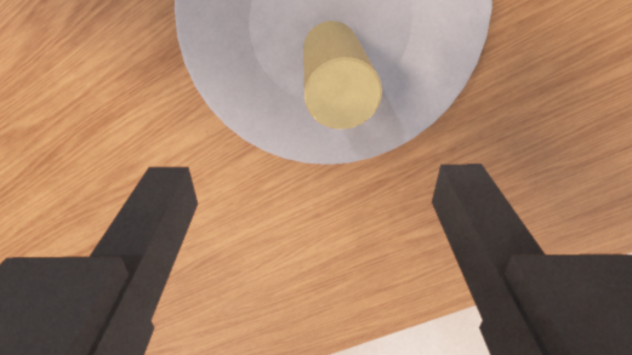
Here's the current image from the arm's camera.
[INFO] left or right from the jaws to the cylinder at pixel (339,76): right
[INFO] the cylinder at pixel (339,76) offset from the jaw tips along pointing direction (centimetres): 7
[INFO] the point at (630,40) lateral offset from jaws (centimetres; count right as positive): +21
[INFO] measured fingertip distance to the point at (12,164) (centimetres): 29
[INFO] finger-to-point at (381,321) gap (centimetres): 36
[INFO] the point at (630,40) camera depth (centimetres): 23
